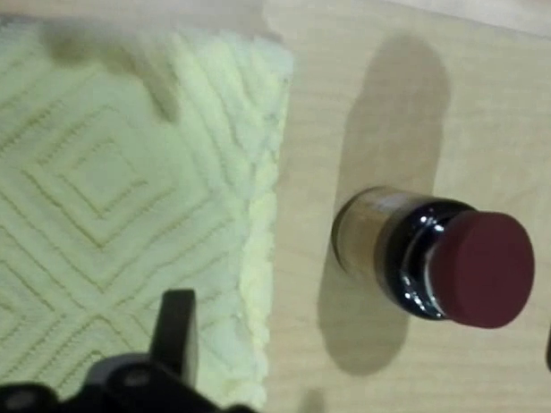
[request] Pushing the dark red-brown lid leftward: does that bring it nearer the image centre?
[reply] yes
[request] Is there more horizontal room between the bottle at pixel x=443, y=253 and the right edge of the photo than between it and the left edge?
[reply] no
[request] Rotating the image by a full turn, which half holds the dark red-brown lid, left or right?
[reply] right
